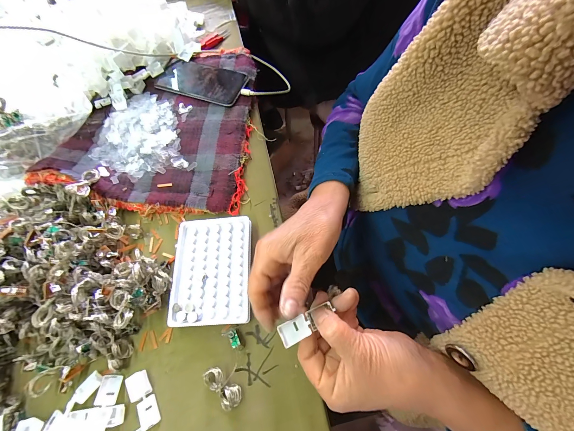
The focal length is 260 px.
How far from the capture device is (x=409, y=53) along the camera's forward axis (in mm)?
203

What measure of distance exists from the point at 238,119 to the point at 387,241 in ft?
0.961

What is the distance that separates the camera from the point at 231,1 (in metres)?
0.593

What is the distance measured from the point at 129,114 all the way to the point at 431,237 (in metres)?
0.474

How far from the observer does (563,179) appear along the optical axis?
159 millimetres

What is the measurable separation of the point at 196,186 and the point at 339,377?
293mm

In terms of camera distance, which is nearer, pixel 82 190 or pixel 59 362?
pixel 59 362

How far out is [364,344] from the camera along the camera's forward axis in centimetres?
20.4

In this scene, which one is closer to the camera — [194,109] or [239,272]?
[239,272]

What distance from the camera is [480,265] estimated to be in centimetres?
21.5

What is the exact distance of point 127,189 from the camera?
1.223 ft

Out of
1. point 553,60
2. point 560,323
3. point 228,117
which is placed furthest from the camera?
point 228,117

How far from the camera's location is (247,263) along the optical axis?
317 mm

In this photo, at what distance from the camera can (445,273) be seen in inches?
9.10

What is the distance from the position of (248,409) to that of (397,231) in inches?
9.41

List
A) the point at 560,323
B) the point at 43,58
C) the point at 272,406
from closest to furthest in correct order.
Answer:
the point at 560,323, the point at 272,406, the point at 43,58

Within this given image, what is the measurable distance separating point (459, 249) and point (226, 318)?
0.806 feet

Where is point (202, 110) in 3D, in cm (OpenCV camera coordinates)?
(-14.1, -17.5, 42.8)

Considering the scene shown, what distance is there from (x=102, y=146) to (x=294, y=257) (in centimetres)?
38.0

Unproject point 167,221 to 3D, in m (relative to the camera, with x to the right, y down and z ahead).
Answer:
(-0.171, 0.009, 0.366)

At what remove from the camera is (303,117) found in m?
1.340

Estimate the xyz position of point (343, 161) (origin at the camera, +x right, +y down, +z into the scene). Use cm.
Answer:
(6.4, -6.1, 28.6)

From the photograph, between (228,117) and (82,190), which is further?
(228,117)
